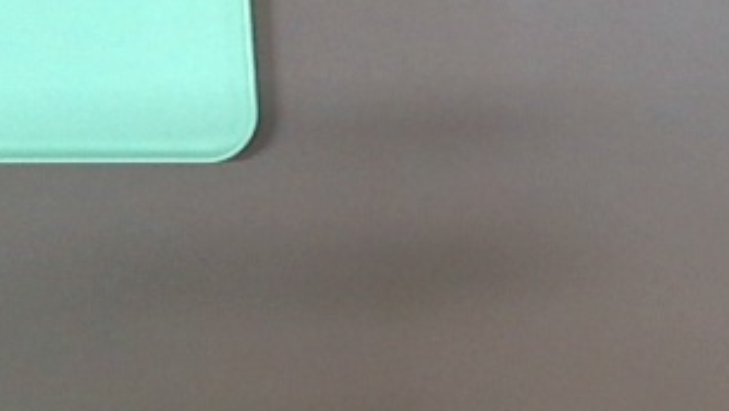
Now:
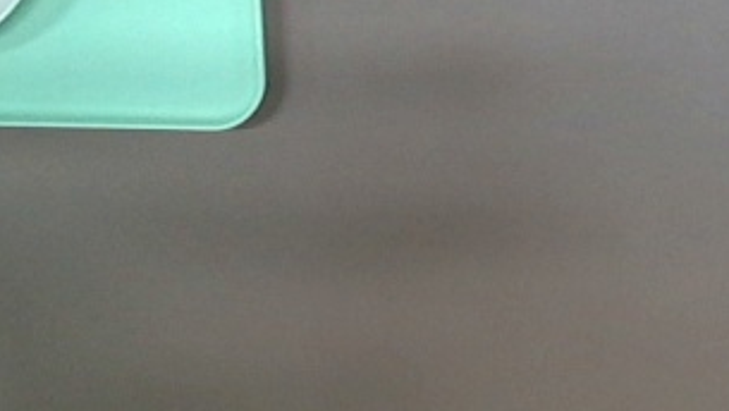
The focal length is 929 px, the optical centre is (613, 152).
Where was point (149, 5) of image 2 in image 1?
[144, 45]
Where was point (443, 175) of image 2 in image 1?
[432, 202]
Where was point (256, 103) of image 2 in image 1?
[248, 137]
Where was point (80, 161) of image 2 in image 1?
[77, 197]
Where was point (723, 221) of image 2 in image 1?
[706, 240]
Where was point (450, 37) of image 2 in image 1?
[436, 67]
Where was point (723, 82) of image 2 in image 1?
[701, 105]
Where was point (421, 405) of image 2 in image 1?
out of view
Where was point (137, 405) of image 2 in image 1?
out of view
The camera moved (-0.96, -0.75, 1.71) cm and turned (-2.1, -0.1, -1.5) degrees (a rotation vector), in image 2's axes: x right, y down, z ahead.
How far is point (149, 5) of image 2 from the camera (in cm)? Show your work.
In image 1: (144, 45)
Lens distortion: small
With the camera's turn undone = (144, 45) rotated by (2.1, 0.1, 1.5) degrees = (147, -2)
Shift in y = -2 - 5 = -7 px, too small to triangulate
Depth by eye ~ 58.6 cm
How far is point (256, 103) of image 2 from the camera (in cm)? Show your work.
In image 1: (248, 137)
Lens distortion: small
With the camera's turn undone = (248, 137) rotated by (2.1, 0.1, 1.5) degrees = (250, 93)
Shift in y = 93 - 103 = -10 px
Pixels from centre = 93 - 152 = -59 px
Depth = (focal length * move down - pixels from centre * move ahead) / shift = (929 * (-0.75) - (-59) * 1.71) / (-10) = (-696.75 - (-100.89)) / (-10) = -595.86 / (-10) = 59.6 cm
